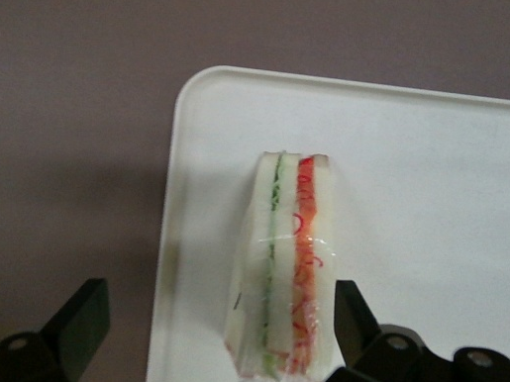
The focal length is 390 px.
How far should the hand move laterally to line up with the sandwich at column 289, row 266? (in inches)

right: 1.3in

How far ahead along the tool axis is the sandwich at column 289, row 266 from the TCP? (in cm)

4.2cm

